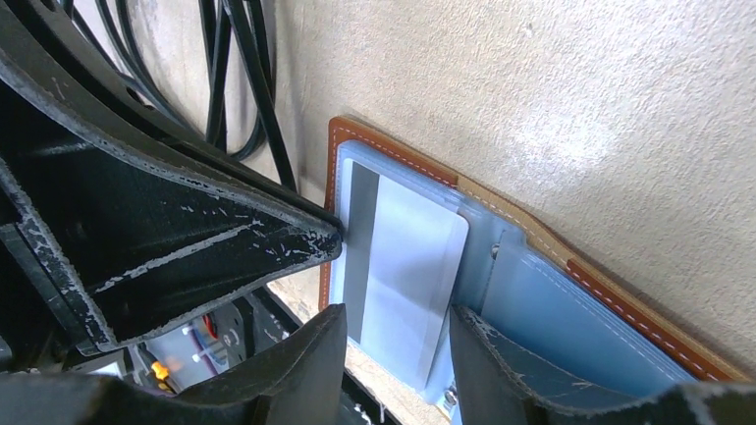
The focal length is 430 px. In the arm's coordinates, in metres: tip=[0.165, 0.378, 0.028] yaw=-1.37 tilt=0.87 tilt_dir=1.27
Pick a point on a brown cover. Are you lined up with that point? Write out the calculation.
Brown cover: at (679, 345)
Spot straight below the gripper: (420, 303)
Offset right in the image ≈ 0.078 m
Offset up in the image ≈ 0.022 m, ignoring height (the point only appears below the landing spot because of the viewpoint)
Image right, in the arm's axes = (cos(yaw), sin(yaw)) = (cos(-1.37), sin(-1.37)) = (0.199, -0.980)
Image up, in the arm's axes = (-sin(yaw), cos(yaw)) = (0.980, 0.199)
Move = offset right × image right + offset up × image up = 0.078 × (0.199, -0.980) + 0.022 × (0.980, 0.199) = (0.037, -0.072) m
Goal = tip + move = (0.165, 0.378) + (0.037, -0.072) = (0.202, 0.306) m
Length of the move = √(0.037² + (-0.072)²) = 0.081 m
Lined up (within 0.02 m)? 0.081 ≥ 0.02, so no
